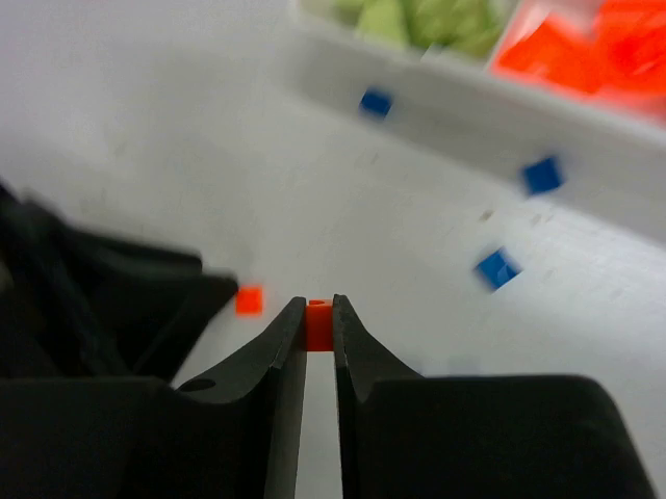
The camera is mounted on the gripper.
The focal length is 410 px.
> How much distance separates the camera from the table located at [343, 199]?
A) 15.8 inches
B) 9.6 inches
B) 9.6 inches
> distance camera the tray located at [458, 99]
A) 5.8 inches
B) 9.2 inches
B) 9.2 inches
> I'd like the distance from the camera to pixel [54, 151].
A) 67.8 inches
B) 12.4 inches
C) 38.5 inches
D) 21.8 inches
B) 12.4 inches
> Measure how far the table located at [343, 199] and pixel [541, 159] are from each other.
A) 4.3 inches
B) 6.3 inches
A) 4.3 inches
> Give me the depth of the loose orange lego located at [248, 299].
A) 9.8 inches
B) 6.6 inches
A) 9.8 inches
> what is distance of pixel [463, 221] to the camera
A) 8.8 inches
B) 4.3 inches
A) 8.8 inches
